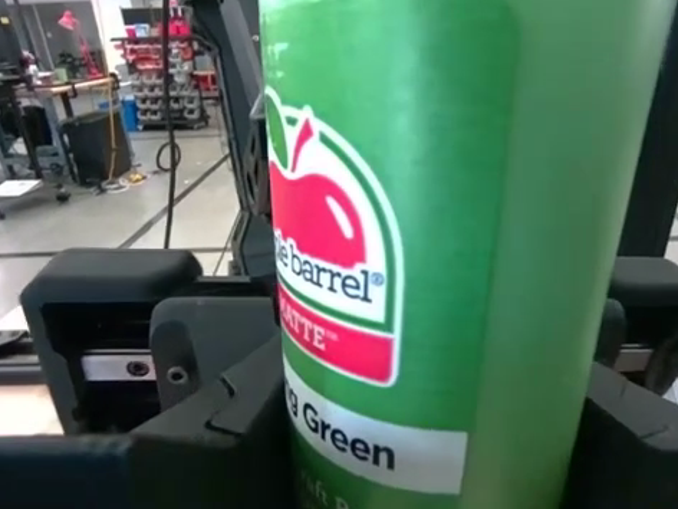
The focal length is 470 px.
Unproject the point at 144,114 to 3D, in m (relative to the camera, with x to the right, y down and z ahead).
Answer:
(-2.126, -1.535, 5.222)

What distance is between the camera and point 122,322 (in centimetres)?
13.1

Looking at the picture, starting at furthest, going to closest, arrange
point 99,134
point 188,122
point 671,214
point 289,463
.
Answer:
point 188,122 → point 99,134 → point 671,214 → point 289,463

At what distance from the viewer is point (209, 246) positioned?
2849 mm

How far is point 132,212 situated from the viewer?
3.451 metres

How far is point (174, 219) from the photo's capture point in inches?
127.90

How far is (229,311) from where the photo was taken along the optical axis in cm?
11.3

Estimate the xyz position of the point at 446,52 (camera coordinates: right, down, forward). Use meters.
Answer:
(0.010, -0.019, 0.044)

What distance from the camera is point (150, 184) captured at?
3995 mm

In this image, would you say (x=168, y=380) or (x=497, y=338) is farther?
(x=168, y=380)

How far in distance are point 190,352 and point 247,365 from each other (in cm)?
3.8

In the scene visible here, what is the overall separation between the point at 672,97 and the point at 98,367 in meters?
0.437

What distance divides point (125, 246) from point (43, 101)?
62.75 inches

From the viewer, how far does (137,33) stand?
16.171 feet

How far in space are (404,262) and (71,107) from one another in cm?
449.7

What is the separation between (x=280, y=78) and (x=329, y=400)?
0.135 feet

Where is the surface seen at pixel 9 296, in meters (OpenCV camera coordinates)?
(-1.672, 0.216, 2.443)

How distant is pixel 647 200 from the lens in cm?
40.1

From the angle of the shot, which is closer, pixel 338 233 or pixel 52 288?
pixel 338 233

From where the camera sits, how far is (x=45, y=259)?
9.197 feet

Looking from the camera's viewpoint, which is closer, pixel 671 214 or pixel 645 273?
pixel 645 273

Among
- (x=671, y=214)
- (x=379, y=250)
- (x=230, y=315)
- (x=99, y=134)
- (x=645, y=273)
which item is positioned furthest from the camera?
(x=99, y=134)

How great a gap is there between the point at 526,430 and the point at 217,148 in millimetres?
5024
